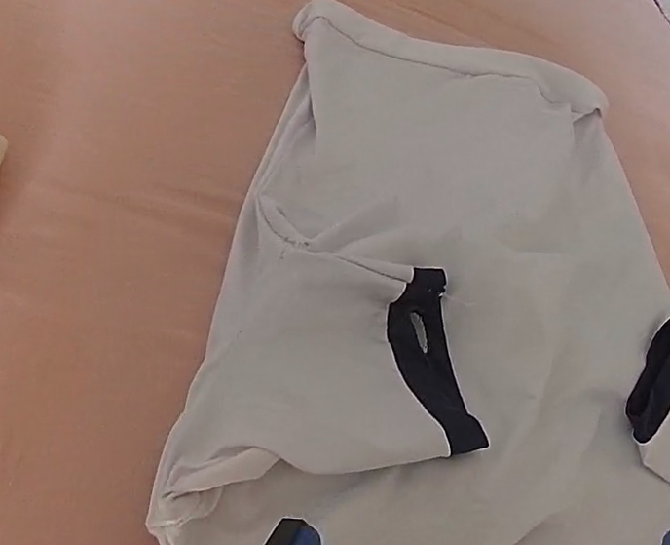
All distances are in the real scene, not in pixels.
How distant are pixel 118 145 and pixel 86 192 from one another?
4.3cm

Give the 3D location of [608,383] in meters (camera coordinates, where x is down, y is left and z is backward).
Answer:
(0.058, -0.145, -0.291)

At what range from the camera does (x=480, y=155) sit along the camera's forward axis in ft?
1.366

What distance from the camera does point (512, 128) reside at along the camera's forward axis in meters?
0.440

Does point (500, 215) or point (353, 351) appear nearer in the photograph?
point (353, 351)

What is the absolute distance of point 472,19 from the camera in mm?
629

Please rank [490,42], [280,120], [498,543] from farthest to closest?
1. [490,42]
2. [280,120]
3. [498,543]

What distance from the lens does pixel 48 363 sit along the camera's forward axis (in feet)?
0.795

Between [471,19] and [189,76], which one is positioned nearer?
[189,76]

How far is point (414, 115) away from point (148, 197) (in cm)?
20.6

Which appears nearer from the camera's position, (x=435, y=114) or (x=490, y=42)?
(x=435, y=114)

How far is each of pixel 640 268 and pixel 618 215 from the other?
0.060 metres

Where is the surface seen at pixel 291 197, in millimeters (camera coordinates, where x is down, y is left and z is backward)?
(-41, 24, -327)

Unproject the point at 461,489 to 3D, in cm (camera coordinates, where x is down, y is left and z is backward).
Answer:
(9.2, -5.2, -23.8)

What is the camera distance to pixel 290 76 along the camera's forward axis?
432mm

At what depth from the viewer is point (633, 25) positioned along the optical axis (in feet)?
2.983

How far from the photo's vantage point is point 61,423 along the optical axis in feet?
0.746

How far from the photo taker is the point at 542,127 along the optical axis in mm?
439

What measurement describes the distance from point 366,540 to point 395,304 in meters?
0.117

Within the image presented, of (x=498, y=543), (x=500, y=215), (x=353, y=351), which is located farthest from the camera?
(x=500, y=215)

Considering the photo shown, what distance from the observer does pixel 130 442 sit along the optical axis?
23.2 centimetres

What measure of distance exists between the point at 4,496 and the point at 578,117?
50.1cm

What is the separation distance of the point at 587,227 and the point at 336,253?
209 millimetres
